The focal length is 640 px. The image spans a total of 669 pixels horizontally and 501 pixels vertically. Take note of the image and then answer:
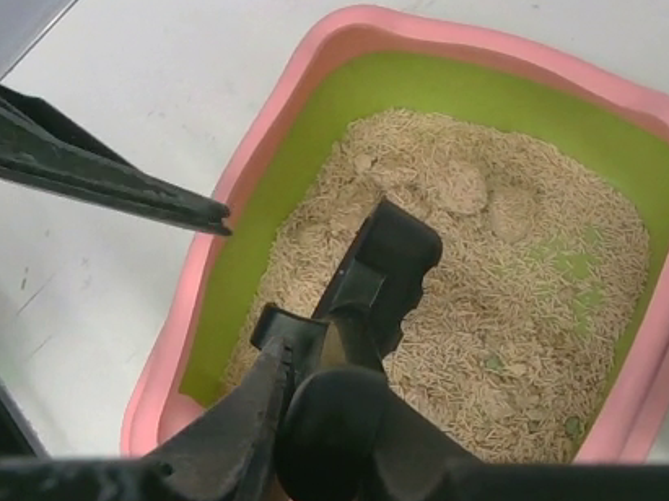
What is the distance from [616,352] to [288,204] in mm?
244

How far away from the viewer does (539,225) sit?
44.2 cm

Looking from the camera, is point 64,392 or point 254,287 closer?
point 254,287

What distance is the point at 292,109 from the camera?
1.314ft

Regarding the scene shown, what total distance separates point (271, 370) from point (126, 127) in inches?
19.63

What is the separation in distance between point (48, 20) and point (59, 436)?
1.350ft

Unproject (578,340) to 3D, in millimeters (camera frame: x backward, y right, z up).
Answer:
(-416, 160, -59)

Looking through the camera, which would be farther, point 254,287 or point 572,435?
point 254,287

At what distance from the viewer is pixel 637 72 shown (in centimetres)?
46.0

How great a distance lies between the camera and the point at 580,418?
1.308ft

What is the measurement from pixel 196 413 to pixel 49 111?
260mm

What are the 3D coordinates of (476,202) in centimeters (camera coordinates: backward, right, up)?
(-42.9, 9.5, 3.2)

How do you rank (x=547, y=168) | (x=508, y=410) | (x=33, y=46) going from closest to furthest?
(x=508, y=410) < (x=547, y=168) < (x=33, y=46)

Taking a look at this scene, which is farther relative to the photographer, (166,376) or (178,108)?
(178,108)

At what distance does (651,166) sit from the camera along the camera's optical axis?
373 millimetres

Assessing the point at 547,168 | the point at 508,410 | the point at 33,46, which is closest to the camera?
the point at 508,410

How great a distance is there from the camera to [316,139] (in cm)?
46.3

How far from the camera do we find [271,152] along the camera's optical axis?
0.415 m

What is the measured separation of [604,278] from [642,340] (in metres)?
0.149

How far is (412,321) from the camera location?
0.427 metres

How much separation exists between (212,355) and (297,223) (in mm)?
113

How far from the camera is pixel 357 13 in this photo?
349 mm

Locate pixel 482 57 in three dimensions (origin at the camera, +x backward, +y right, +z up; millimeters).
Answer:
(-356, 82, 107)
